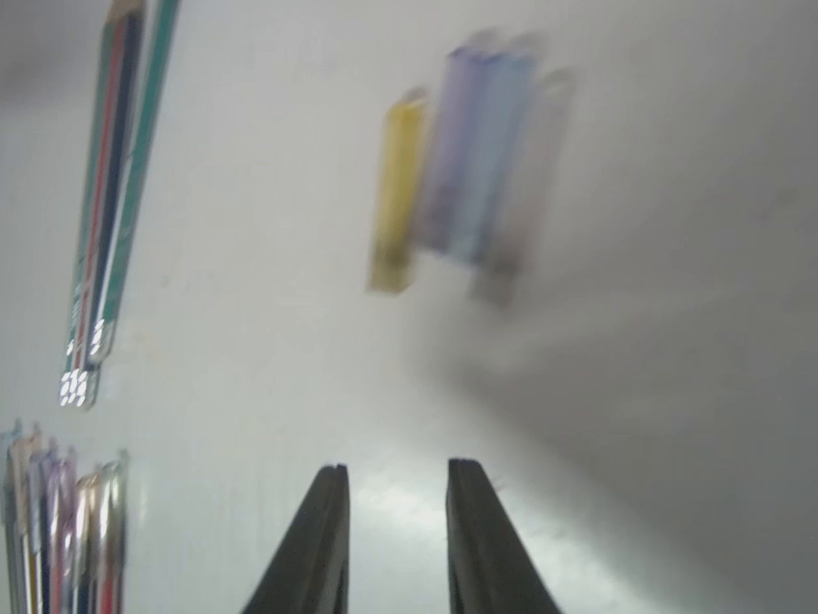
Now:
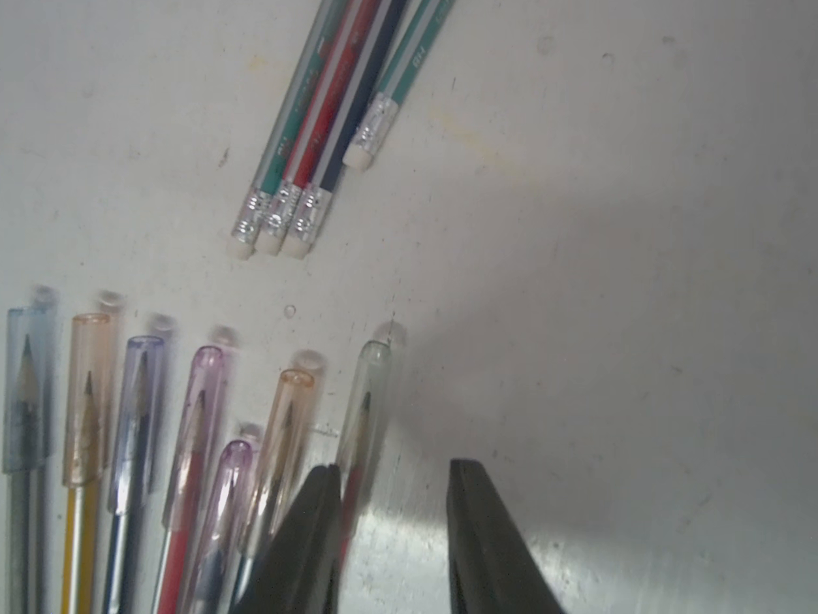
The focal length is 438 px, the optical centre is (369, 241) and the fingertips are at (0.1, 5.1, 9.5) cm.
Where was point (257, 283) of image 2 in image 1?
[78, 423]
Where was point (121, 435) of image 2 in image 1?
[35, 508]
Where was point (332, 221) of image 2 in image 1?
[99, 389]
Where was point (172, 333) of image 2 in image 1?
[56, 448]
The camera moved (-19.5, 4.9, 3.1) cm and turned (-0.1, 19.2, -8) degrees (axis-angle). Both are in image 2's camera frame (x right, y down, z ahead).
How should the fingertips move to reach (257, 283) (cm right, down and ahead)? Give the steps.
Match in image 1: (78, 423)
Lens distortion: small
Without the rotation = (78, 423) rotated by (0.1, -19.2, 8) degrees = (-245, 422)
Shift in x = -245 - 257 = -502 px
Pixels from centre = -245 - 369 = -614 px
Depth = (focal length × move right - pixels from centre × move ahead) / shift = (438 × (-19.5) - (-614) × 3.1) / (-502) = (-8541 - (-1903.4)) / (-502) = -6637.6 / (-502) = 13.2 cm
Right of the camera = (x - centre x) × depth / focal length = (257 - 369) × 13.2 / 438 = -3.4 cm
Down from the camera = (y - centre y) × depth / focal length = (283 - 241) × 13.2 / 438 = 1.3 cm
Offset = (right, down, depth) - fingertips = (-3.4, 1.3, 13.2) - (0.1, 5.1, 9.5) = (-3.5, -3.8, 3.7) cm
Between the fingers? no
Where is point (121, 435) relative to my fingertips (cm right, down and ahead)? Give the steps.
Match in image 1: (35, 508)
Lens distortion: small
Without the rotation = (35, 508) rotated by (0.1, -19.2, 8) degrees = (-354, 546)
Shift in x = -354 - 121 = -475 px
Pixels from centre = -354 - 369 = -723 px
Depth = (focal length × move right - pixels from centre × move ahead) / shift = (438 × (-19.5) - (-723) × 3.1) / (-475) = (-8541 - (-2241.3)) / (-475) = -6299.7 / (-475) = 13.3 cm
Right of the camera ≈ -7.6 cm
Down from the camera ≈ 5.5 cm
Offset = (right, down, depth) - fingertips = (-7.6, 5.5, 13.3) - (0.1, 5.1, 9.5) = (-7.7, 0.4, 3.8) cm
Between the fingers? no
